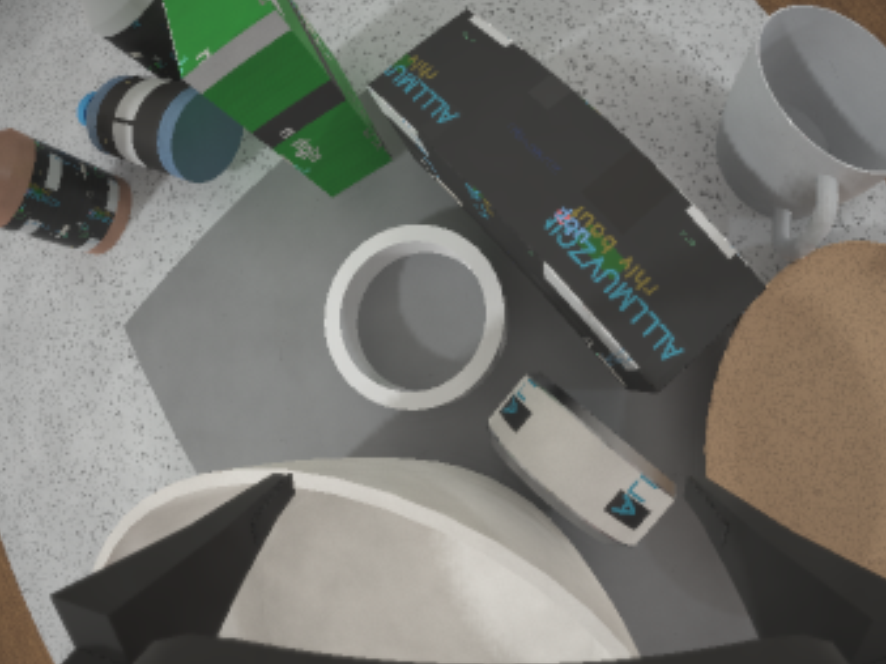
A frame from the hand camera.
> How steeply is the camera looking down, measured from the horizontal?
around 76°
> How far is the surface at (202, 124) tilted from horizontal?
around 90°
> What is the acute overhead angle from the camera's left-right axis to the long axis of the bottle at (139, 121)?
around 24°
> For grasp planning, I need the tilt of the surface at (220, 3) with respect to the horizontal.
around 0°
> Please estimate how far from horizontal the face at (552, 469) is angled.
around 16°
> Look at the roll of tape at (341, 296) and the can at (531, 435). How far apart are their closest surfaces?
around 2.0 centimetres
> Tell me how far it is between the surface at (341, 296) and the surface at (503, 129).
around 12.1 centimetres
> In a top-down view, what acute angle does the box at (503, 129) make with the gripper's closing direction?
around 49°
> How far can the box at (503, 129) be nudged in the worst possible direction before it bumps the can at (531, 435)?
around 2.1 centimetres
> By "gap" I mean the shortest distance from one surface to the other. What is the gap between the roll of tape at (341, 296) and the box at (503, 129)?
around 1.1 centimetres
